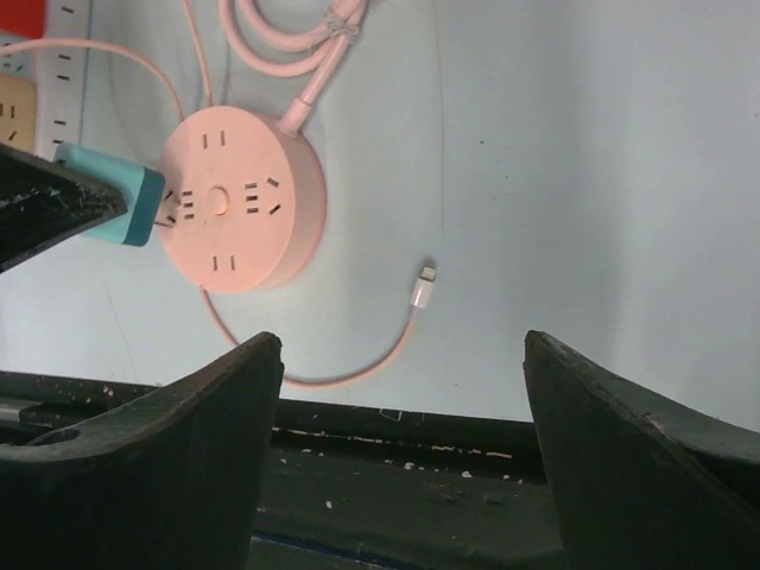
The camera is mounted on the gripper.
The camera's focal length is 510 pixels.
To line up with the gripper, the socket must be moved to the right in this image.
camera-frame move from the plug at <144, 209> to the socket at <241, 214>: 4.5 cm to the right, 0.1 cm down and 1.4 cm forward
